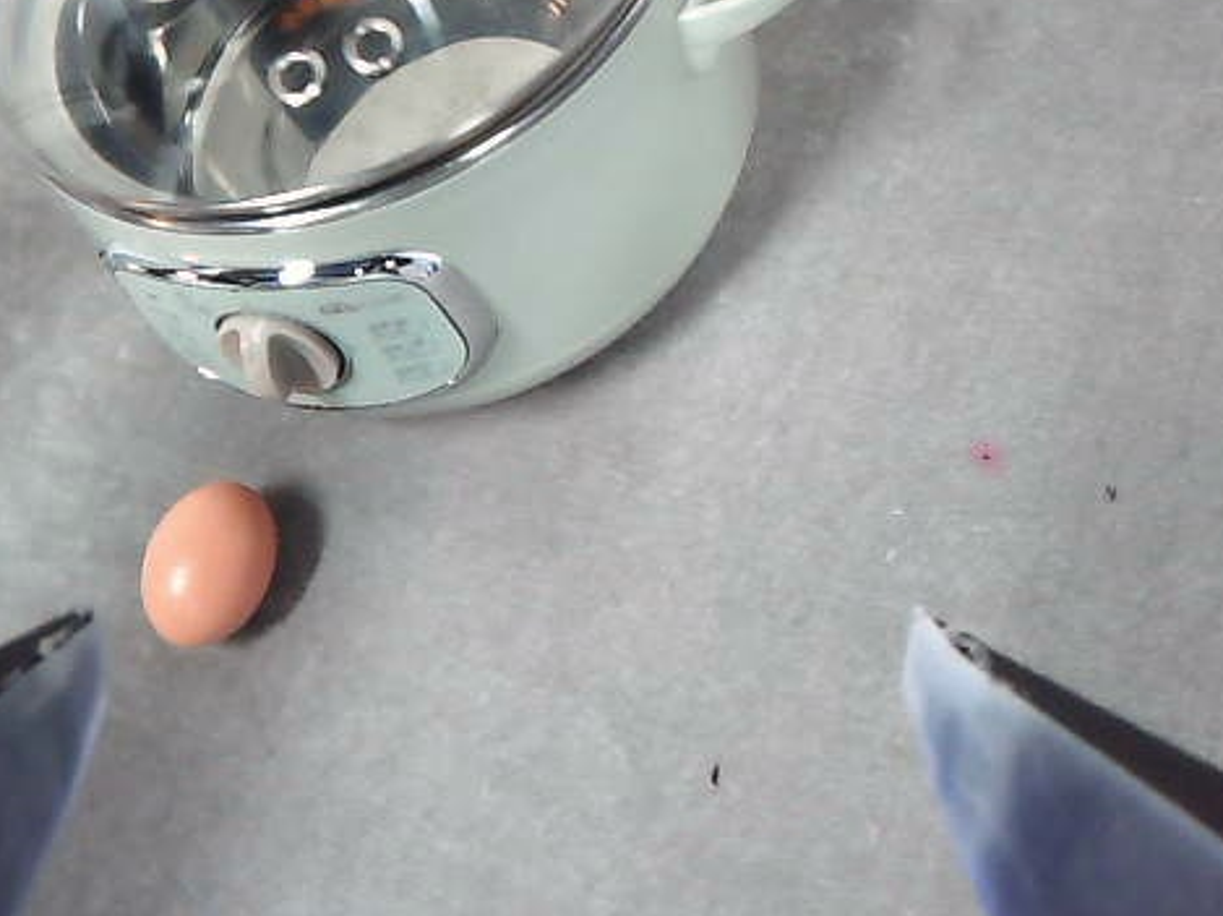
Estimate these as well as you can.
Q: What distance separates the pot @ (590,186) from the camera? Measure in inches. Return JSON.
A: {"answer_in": 13.4}
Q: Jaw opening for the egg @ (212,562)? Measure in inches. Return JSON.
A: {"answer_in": 1.7}
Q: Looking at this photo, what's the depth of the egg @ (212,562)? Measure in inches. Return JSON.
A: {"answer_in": 15.5}
